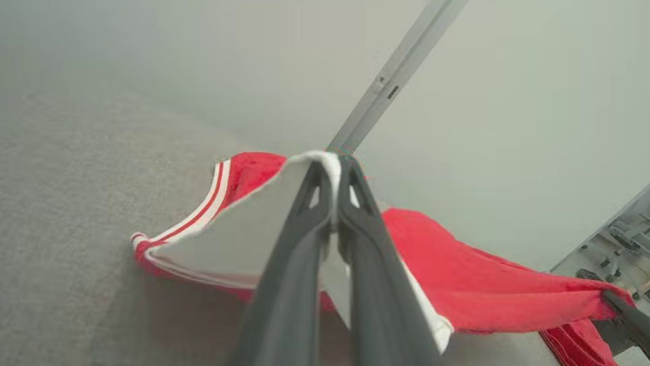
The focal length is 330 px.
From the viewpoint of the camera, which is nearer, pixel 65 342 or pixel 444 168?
pixel 65 342

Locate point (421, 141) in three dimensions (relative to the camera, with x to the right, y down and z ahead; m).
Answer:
(0.248, -0.107, 0.840)

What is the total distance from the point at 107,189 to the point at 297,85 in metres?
0.513

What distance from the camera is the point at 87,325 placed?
178mm

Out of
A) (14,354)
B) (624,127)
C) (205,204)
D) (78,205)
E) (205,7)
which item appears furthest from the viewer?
(624,127)

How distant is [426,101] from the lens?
0.776 meters

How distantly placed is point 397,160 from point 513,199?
16.90 inches

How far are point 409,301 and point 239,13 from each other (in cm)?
65.9

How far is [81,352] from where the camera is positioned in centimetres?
16.9

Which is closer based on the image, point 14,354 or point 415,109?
point 14,354

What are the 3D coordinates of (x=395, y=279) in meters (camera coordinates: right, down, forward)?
(0.014, 0.019, 0.068)

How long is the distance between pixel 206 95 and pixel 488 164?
76.1 cm

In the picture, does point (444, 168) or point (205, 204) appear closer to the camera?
point (205, 204)

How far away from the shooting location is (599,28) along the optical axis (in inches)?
28.56

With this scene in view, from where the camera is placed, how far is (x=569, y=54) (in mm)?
756

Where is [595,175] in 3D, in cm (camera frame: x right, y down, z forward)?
(84.5, -2.2, 101.4)

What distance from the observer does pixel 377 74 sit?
27.97 inches

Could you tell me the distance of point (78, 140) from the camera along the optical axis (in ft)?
0.858

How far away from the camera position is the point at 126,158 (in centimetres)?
27.7

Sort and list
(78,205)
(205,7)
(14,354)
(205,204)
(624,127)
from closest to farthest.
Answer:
(14,354)
(78,205)
(205,204)
(205,7)
(624,127)

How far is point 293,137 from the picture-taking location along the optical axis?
76.9 centimetres

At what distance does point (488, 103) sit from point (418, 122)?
0.182m

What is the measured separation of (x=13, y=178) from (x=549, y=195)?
122.8cm
